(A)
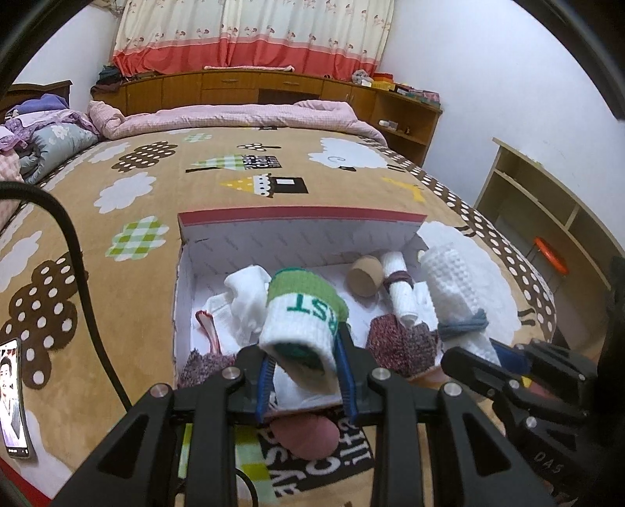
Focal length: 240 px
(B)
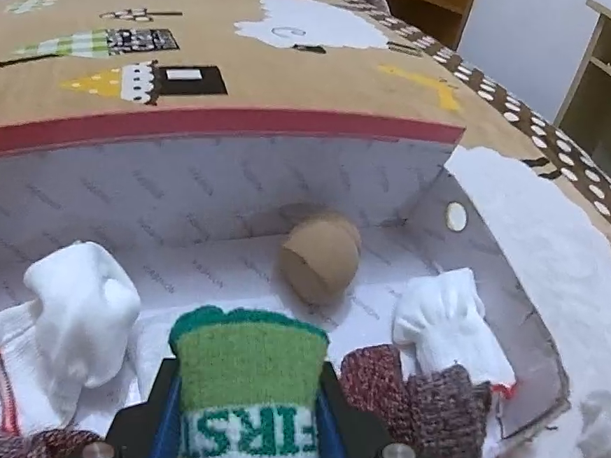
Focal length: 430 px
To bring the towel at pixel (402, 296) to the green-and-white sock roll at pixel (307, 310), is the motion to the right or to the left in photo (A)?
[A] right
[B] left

B

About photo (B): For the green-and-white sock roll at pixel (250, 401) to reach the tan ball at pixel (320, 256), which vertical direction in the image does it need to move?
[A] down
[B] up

B

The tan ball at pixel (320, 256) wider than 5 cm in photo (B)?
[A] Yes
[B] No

B

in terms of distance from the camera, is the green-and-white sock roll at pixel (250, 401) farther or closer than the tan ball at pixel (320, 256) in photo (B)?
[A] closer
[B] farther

A

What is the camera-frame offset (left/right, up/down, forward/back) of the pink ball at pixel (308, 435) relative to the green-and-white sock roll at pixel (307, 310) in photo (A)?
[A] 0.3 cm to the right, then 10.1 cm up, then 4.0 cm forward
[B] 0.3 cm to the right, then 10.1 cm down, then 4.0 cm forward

B

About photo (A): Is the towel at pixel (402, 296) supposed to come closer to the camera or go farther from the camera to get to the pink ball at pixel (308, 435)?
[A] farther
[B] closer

B

